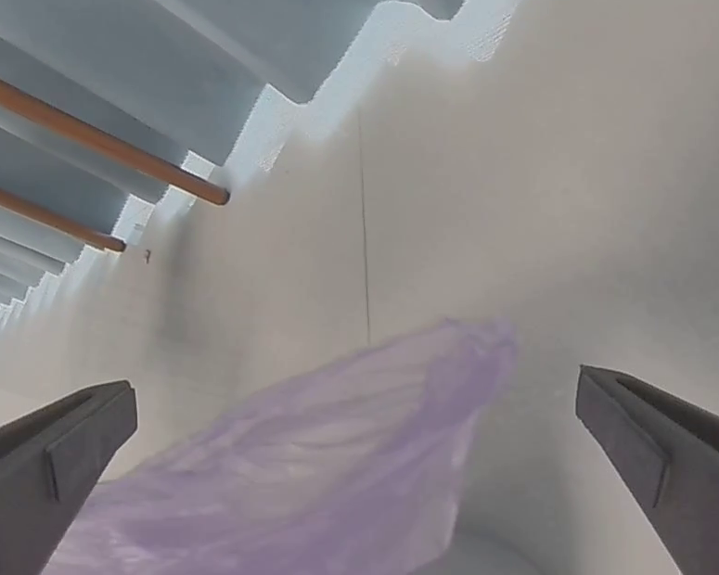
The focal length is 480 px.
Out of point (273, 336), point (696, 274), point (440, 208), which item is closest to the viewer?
point (696, 274)

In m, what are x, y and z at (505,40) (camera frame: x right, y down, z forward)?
(0.151, -0.243, 0.430)

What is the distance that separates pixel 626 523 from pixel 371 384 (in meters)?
0.22

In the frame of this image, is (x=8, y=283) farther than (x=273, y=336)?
Yes

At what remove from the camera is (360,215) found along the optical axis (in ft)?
1.63

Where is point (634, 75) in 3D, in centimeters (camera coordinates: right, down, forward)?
(22.5, -15.9, 32.8)

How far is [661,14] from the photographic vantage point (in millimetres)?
318

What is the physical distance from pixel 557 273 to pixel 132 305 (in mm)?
707

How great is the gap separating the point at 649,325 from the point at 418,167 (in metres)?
0.26

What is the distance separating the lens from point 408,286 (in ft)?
1.41

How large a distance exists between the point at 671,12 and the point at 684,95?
87 mm

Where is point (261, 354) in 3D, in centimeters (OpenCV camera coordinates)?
(-10.7, 7.5, 53.5)

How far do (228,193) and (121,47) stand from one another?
26.1 cm

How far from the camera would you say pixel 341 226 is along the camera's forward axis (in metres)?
0.51

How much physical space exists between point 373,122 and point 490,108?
15.5 centimetres

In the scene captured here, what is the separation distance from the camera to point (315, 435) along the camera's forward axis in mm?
429

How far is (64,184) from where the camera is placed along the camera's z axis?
78.4 cm

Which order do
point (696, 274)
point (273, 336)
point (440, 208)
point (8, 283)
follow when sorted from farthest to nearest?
point (8, 283), point (273, 336), point (440, 208), point (696, 274)

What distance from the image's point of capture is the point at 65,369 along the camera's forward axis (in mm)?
935

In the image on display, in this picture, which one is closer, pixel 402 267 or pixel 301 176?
pixel 402 267

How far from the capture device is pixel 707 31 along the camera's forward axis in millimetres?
289

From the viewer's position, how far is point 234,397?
1.790ft

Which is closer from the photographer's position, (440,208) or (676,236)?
(676,236)
